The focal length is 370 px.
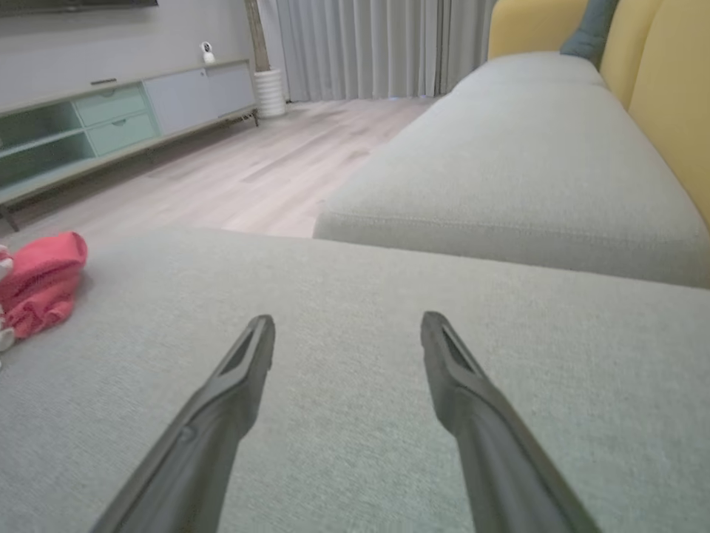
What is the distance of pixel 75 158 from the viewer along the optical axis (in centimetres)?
200.1

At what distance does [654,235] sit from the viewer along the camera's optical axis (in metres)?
0.451

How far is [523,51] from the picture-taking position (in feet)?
7.632

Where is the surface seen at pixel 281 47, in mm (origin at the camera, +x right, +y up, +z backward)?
(-749, 2211, -3814)

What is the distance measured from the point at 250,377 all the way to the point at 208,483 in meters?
0.025

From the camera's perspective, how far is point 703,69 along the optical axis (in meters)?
0.649

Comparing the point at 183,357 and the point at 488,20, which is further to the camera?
the point at 488,20

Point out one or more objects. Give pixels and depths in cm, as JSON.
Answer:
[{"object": "low cabinet", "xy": [77, 133], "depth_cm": 189.5}]

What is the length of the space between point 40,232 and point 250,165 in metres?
1.078

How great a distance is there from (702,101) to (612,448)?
734 mm

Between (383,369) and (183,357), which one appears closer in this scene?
(383,369)

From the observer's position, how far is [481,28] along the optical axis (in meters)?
3.155

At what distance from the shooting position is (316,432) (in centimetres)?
20.2

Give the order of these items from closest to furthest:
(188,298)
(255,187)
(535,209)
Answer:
(188,298) → (535,209) → (255,187)

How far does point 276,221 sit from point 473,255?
1044 mm

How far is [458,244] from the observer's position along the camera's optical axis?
0.521 meters

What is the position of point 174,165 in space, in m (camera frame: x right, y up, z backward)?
(-1.154, 0.645, -2.337)

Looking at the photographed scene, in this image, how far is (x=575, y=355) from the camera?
234 mm
